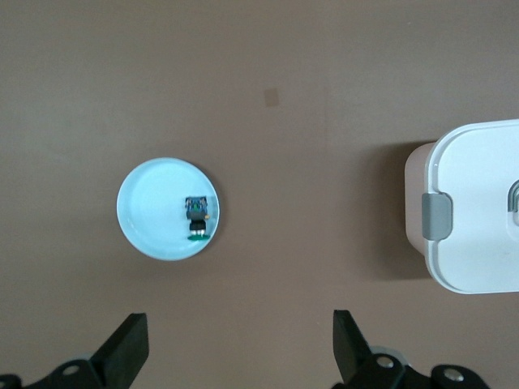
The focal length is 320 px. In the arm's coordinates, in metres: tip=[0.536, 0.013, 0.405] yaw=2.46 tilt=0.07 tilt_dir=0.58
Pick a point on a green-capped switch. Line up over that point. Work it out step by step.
Green-capped switch: at (198, 217)
Where the gripper would land: (261, 198)
Error right in the image ≈ -0.110 m
Error up in the image ≈ -0.028 m
Image right, in the arm's axes = (cos(yaw), sin(yaw)) = (cos(2.46), sin(2.46)) = (-0.777, 0.630)
Image up, in the arm's axes = (-sin(yaw), cos(yaw)) = (-0.630, -0.777)
Move = error right * image right + error up * image up = -0.110 * (-0.777, 0.630) + (-0.028) * (-0.630, -0.777) = (0.103, -0.048) m
Target = tip + move = (0.536, 0.013) + (0.103, -0.048) = (0.639, -0.035) m
Length of the move = sqrt(0.103^2 + (-0.048)^2) = 0.114 m
Lined up before moving (within 0.02 m)? 0.114 >= 0.02, so no
